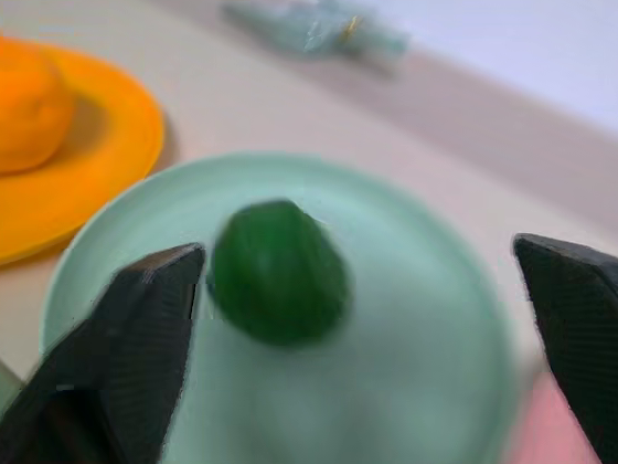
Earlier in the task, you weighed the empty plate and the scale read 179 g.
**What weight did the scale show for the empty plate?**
The scale showed 179 g for the empty plate.

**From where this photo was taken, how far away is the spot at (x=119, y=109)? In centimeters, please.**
The camera is 28.5 cm from the spot at (x=119, y=109).

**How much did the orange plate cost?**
I can't tell from the photo.

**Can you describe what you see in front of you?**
Two dark gripper fingers reach over a pale green plate holding a dark green object, with an orange item on an orange plate to the left and a blurry bluish-green object in the background on a light surface.

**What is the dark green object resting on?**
The dark green object is on a pale green plate.

